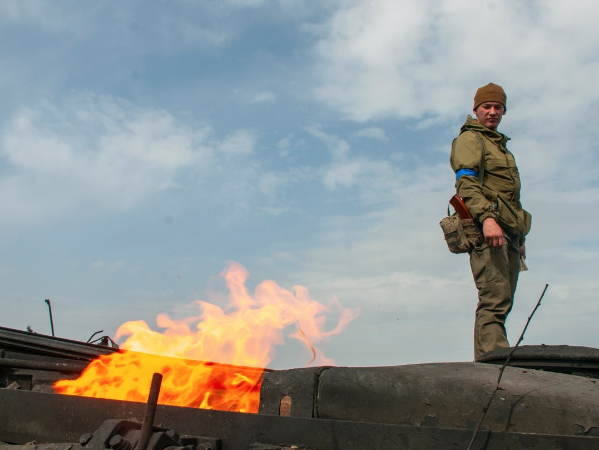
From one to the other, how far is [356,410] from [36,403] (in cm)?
159

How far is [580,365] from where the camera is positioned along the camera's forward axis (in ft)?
8.81

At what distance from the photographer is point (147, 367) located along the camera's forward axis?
4.10 meters

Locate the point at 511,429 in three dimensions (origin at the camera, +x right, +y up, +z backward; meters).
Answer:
(0.76, -0.74, -2.31)

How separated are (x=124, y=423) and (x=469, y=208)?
279 centimetres

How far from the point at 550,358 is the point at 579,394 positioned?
384 mm

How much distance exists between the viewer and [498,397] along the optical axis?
2.38 metres

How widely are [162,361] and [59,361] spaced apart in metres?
0.87

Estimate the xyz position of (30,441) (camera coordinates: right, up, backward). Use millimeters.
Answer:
(-1264, -1019, -3062)

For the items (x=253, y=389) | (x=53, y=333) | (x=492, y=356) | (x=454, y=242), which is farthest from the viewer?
(x=53, y=333)

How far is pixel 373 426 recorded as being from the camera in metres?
2.37

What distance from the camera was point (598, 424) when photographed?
2.21m

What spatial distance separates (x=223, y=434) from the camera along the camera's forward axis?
2.66 metres

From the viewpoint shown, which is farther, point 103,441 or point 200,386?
point 200,386

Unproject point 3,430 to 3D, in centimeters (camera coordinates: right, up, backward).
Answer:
(-147, -101, -322)

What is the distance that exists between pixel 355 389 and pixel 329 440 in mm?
257

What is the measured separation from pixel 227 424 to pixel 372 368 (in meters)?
0.64

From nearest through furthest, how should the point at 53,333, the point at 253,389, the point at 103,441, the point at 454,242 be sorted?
the point at 103,441 → the point at 253,389 → the point at 454,242 → the point at 53,333

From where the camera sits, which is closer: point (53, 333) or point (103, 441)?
point (103, 441)

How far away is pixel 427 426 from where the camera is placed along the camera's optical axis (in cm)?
229

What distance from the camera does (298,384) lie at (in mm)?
2745

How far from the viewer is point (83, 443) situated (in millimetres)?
2476
